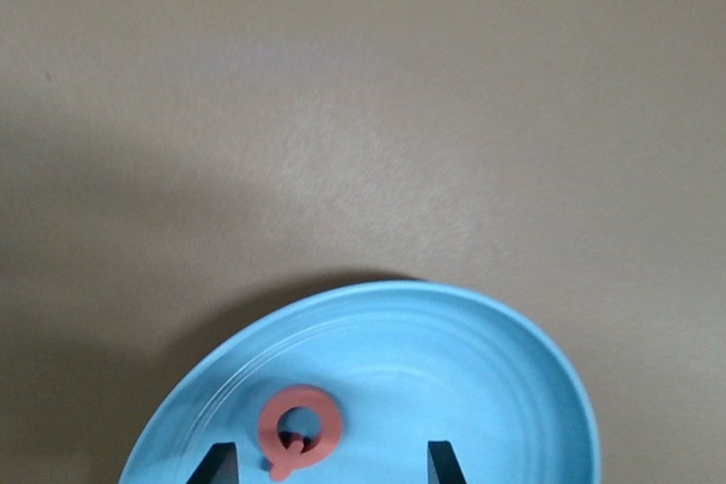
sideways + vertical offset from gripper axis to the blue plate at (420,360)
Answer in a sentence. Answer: To line the gripper up with the blue plate at (420,360) in its own frame, it should move 3.4 centimeters right and 2.5 centimeters up.
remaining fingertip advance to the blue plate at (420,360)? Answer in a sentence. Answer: The fingertips would come level with the blue plate at (420,360) after a forward move of 3.6 centimeters.
